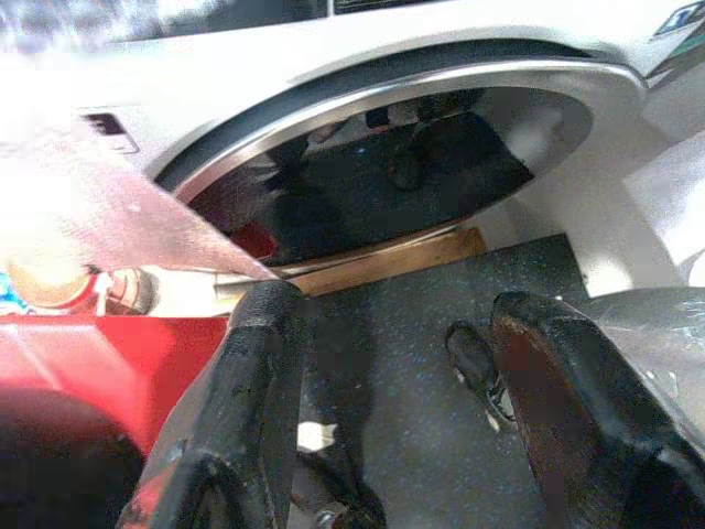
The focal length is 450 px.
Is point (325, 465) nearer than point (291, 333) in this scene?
No

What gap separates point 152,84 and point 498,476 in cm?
72.3

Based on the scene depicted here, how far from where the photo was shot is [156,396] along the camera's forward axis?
0.907ft

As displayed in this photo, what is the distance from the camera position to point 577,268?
2.557 feet

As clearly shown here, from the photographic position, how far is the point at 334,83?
0.808 feet

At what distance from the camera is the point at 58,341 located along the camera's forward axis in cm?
26.5

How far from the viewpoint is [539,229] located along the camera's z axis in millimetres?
840

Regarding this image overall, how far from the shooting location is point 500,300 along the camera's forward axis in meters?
0.095

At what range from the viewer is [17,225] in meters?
0.293

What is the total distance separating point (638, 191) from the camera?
1.534 ft

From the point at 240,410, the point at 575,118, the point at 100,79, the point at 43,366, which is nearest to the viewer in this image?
the point at 240,410

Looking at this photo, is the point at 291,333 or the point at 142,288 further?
the point at 142,288

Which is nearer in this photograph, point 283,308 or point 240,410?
point 240,410

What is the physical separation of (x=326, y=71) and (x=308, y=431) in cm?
59.2

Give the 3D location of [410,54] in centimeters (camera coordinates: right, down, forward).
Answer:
(3.1, -11.7, 24.9)

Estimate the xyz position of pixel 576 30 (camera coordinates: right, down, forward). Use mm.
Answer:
(132, -139, 263)

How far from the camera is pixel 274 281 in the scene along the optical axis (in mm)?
96

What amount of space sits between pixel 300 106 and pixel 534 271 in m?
0.636

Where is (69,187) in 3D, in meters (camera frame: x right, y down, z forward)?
(-0.171, -0.045, 0.265)

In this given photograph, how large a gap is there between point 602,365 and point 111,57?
0.214 metres

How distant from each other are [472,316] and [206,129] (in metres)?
0.594

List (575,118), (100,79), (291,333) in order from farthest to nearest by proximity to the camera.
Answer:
(575,118) > (100,79) > (291,333)

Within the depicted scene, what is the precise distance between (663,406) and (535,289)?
2.485 feet
